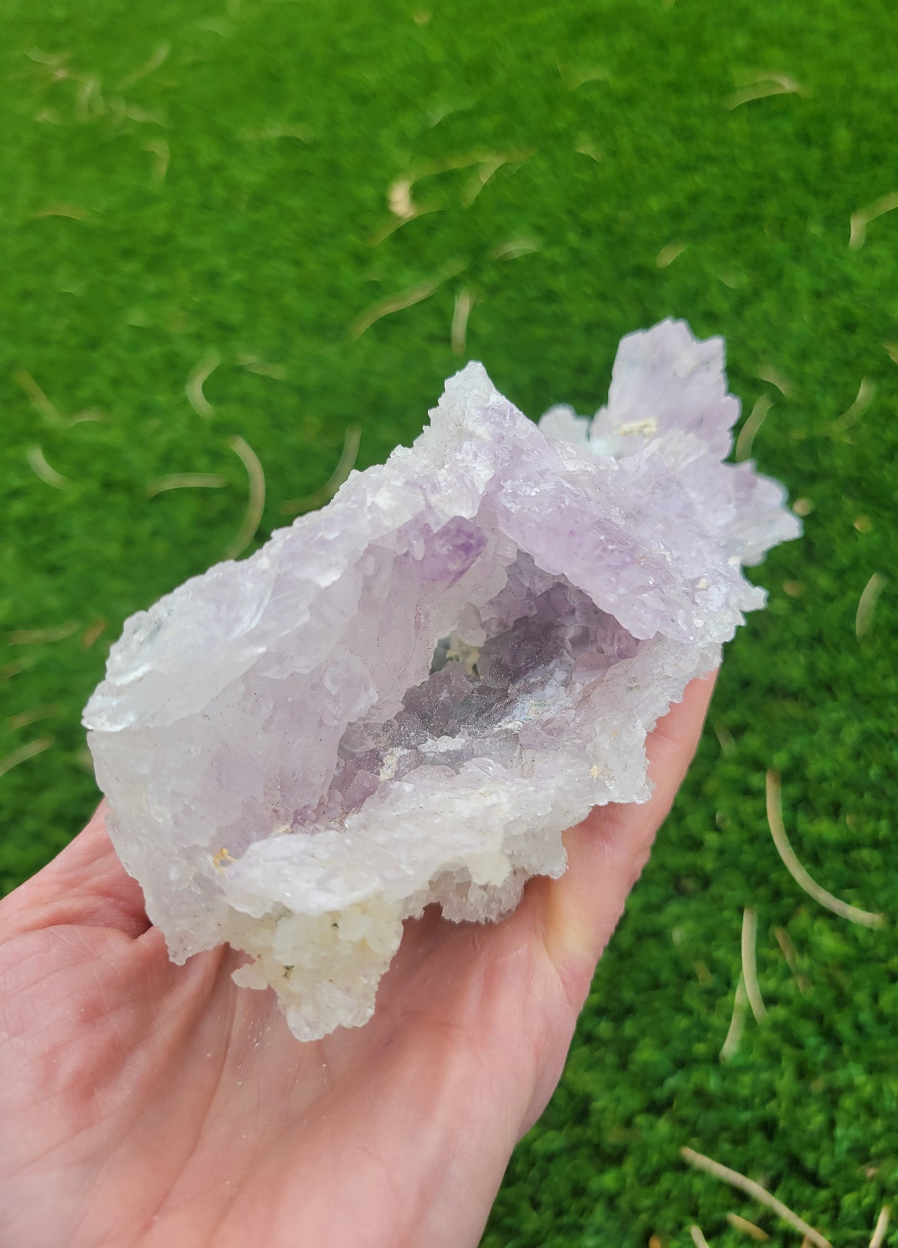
Let me know the depth of the dried grass strand @ (800, 869). [cm] 41.8 cm
What's the camera's distance to the spot at pixel (665, 872)? [cm] 42.4 cm
Say how far the dried grass strand @ (800, 869) is from the spot at pixel (163, 242). [cm] 38.6 cm
Quick one: depth of the spot at pixel (225, 357)? [cm] 53.8 cm
